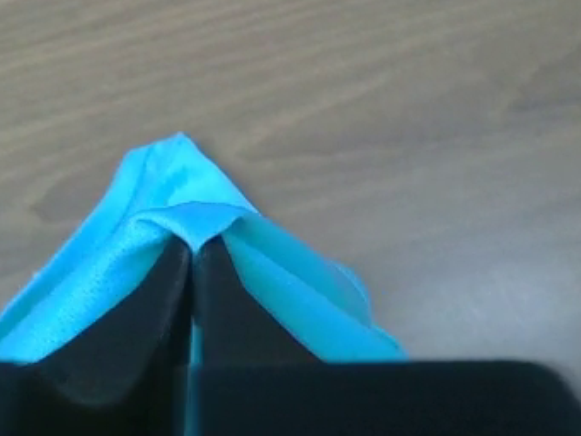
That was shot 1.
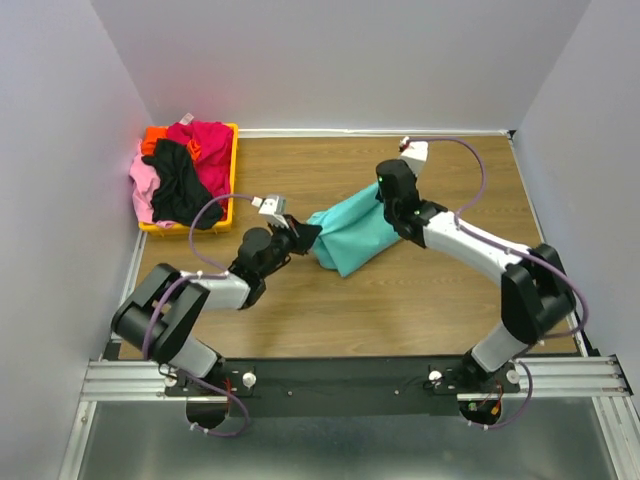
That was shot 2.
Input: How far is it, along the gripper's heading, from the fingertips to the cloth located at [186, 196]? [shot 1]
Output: About 11.9 centimetres along the axis.
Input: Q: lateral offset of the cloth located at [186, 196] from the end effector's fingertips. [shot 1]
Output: That's 1.1 centimetres left.
